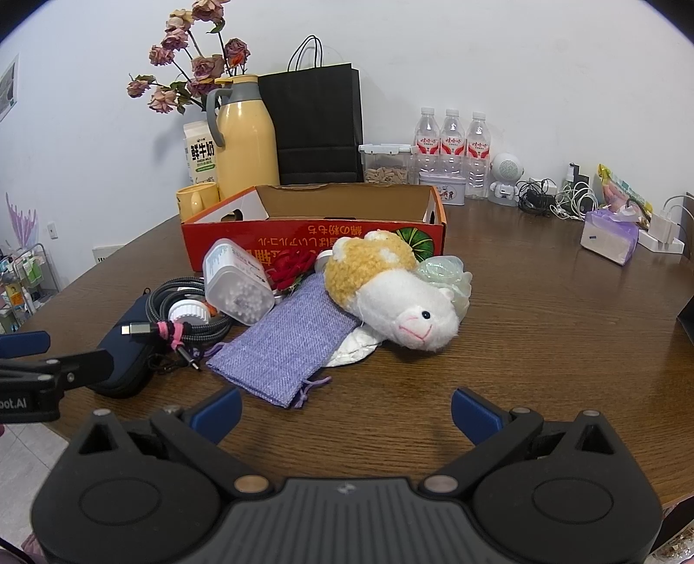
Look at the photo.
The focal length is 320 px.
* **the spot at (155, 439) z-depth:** 7.4 cm.
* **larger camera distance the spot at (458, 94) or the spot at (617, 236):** The spot at (458, 94).
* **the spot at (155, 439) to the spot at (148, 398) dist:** 18.2 cm.
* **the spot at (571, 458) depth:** 5.4 cm.
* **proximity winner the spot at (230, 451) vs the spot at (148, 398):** The spot at (230, 451).
